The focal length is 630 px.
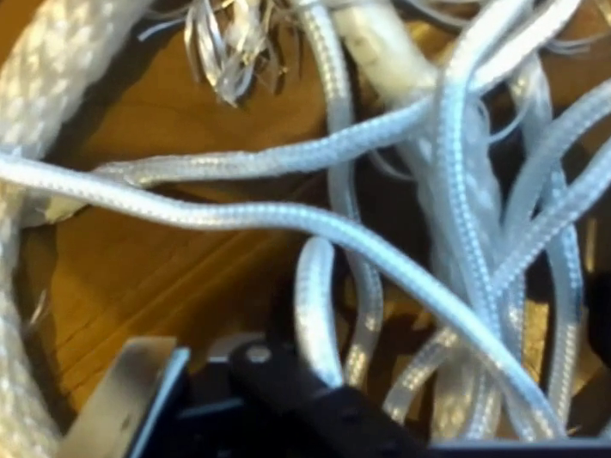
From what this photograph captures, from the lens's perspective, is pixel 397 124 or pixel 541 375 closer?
pixel 397 124

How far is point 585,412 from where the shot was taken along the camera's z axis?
0.543 feet

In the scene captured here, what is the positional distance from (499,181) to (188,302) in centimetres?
8.5

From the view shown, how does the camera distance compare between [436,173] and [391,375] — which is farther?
[391,375]

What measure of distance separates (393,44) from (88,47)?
0.068 meters

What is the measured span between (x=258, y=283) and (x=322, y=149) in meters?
0.041

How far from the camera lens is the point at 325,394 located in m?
0.101

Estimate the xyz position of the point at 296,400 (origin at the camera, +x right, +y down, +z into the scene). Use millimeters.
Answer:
(-1, 28, 101)

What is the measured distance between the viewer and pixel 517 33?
0.450 ft

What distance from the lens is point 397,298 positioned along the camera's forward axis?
6.37 inches

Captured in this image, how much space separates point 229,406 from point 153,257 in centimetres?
6.4

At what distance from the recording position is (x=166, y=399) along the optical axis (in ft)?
0.346

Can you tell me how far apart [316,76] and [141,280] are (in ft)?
0.226

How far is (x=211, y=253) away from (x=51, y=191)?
4.0cm

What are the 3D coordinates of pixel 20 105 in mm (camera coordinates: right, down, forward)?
(-65, -28, 149)

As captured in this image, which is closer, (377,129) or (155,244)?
(377,129)

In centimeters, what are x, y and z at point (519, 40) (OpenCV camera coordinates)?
(4.7, -4.1, 13.6)

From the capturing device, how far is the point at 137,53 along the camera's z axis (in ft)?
0.508

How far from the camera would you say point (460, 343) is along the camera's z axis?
0.151 meters

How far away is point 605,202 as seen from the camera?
155 mm

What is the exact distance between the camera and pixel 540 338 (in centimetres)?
16.3
